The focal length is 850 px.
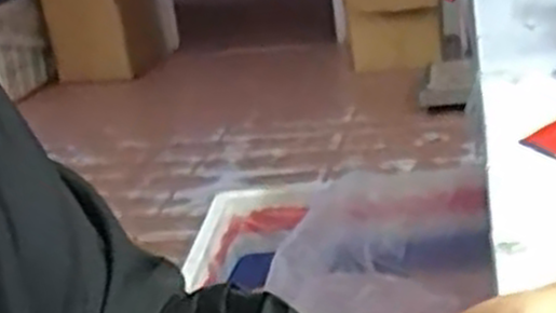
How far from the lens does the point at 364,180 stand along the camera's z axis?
134.9 cm

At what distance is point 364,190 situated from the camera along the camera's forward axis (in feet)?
4.360

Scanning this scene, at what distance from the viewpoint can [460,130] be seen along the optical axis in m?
2.828

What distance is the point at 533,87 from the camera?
0.689 metres

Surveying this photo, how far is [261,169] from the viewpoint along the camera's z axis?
2831 millimetres

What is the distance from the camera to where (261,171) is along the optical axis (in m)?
2.829

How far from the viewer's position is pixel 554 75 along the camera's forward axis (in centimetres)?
70.6
